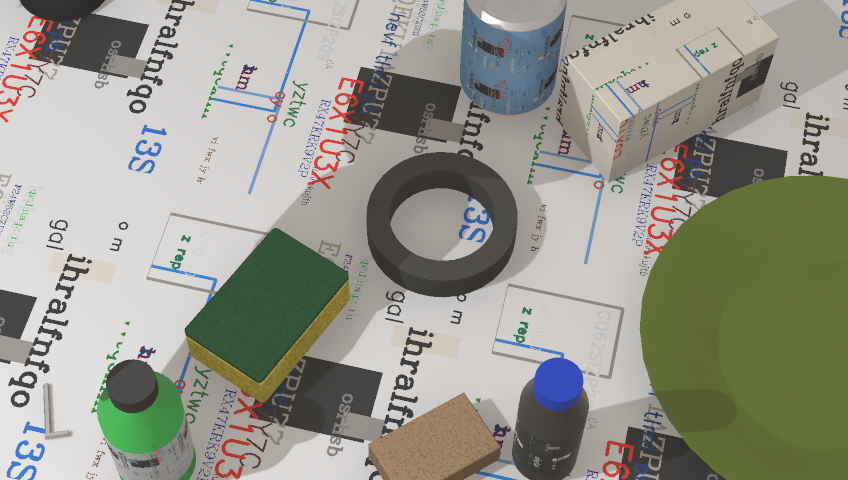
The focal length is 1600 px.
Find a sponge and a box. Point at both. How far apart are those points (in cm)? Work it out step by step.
Sponge: at (268, 314), depth ≈ 108.5 cm
Box: at (663, 80), depth ≈ 114.0 cm
Difference across the image ≈ 32.1 cm
Depth difference = 114.0 − 108.5 = 5.5 cm
Distance = √(difference across the image² + depth difference²) = √(32.1² + 5.5²) = 32.6 cm
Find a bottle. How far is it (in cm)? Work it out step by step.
Pixel: (550, 421)
Opposite edges: (517, 413), (584, 426)
Size in the image = √((584 − 517)² + (426 − 413)²) = 68 px
Actual size ≈ 4.3 cm
Distance from the camera = focal length × actual size ÷ size in the image = 1600 × 4.3 ÷ 68 = 101.2 cm
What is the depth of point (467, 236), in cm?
116.4
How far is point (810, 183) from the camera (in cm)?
116.4
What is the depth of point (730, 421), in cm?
108.2
